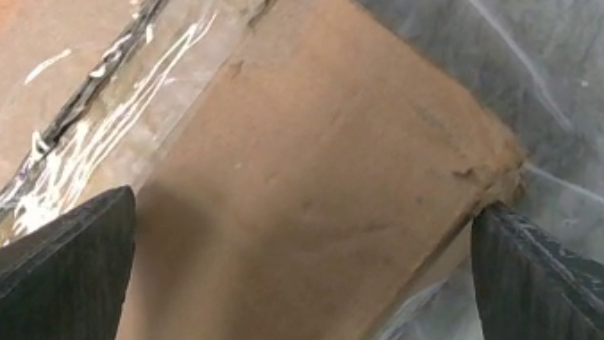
| the box located at <56, 31> sideways correction | left by 57 mm |
| gripper advance to level with the box located at <56, 31> | 37 mm |
